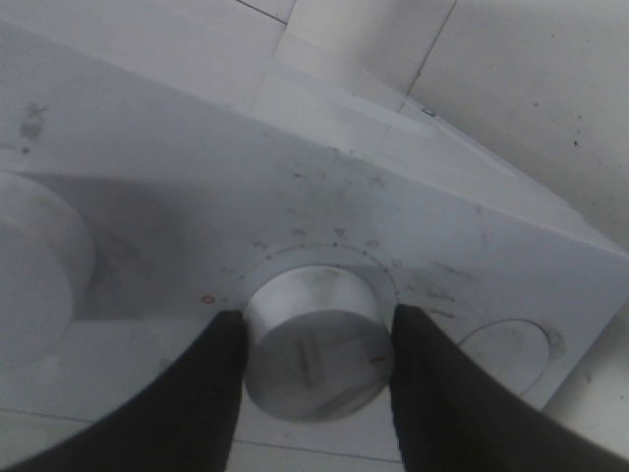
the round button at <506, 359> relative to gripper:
6.0 cm right, 2.3 cm down, 2.4 cm forward
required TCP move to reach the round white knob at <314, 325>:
0.0 cm left, 1.0 cm up, 0.7 cm back
